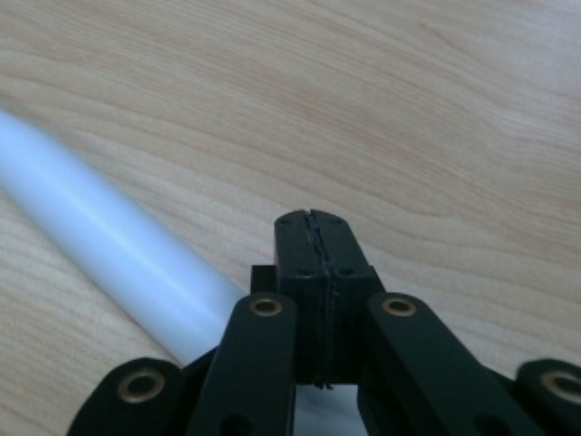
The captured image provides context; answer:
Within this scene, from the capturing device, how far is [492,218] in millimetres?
145

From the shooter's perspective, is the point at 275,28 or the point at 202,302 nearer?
the point at 202,302

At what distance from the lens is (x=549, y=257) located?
0.462 feet

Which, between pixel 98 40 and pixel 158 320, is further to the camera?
pixel 98 40

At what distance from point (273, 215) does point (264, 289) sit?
2.17 inches

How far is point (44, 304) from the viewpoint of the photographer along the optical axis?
0.118m

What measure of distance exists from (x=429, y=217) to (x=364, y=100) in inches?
2.20

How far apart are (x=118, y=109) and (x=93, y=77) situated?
0.021 m

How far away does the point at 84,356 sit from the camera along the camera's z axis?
113 millimetres

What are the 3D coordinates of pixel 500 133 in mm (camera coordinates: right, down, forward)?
(85, -34, 163)

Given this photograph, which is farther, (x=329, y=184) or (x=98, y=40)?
(x=98, y=40)

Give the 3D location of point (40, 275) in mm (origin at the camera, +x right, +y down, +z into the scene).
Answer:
(-79, 18, 121)

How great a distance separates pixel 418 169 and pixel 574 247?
0.197ft

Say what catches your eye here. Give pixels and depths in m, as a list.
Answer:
- toothbrush (89,226): 0.118 m

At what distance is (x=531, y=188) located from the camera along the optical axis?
15.3 cm

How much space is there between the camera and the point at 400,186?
148mm

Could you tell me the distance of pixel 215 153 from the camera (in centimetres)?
14.7

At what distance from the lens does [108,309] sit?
0.119 m
